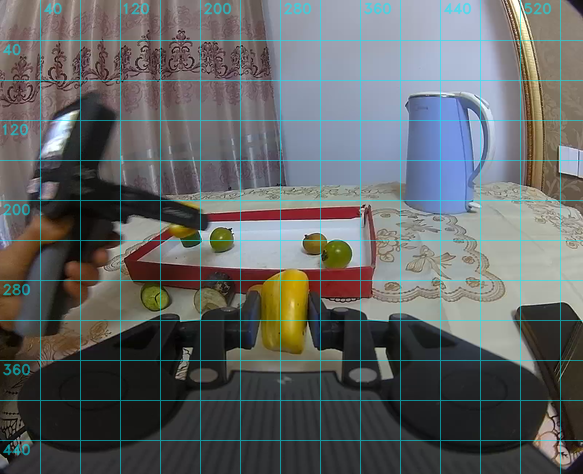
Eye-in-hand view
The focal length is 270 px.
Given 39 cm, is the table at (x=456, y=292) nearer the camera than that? yes
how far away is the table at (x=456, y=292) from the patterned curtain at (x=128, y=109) 122.0 cm
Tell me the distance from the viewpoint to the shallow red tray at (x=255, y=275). 26.8 cm
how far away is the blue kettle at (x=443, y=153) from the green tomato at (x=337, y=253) 31.4 cm
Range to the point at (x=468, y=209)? 43.8 cm
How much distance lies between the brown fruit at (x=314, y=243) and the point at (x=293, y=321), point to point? 23.3 cm
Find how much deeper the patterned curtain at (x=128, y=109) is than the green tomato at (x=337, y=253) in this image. 62.8 cm
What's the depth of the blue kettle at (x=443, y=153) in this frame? 42.2 cm
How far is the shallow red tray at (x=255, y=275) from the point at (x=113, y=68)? 119.3 cm
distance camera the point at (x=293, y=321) 11.6 cm
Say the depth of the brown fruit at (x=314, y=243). 34.5 cm
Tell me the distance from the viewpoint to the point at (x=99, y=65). 75.4 cm
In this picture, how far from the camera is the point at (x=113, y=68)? 85.5 cm
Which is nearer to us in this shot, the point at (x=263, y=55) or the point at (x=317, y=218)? the point at (x=317, y=218)
